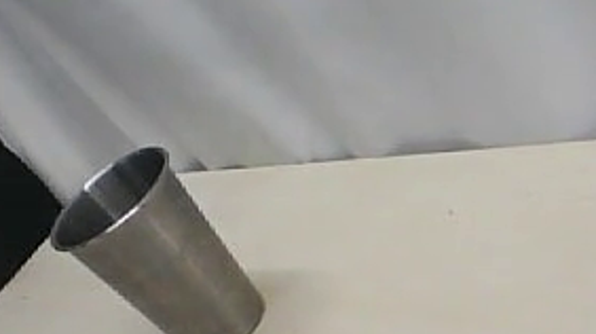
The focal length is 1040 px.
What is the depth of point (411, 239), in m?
0.651
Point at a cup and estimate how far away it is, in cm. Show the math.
Location: (138, 231)
Endpoints: (88, 182), (260, 318)
Size in the image = sqrt((260 - 88)^2 + (318 - 182)^2) = 219 px
True size: about 14.1 cm
Depth = focal length * true size / size in the image = 1040 * 14.1 / 219 = 67.0 cm
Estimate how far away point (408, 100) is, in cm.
69.2
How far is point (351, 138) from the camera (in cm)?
75.1
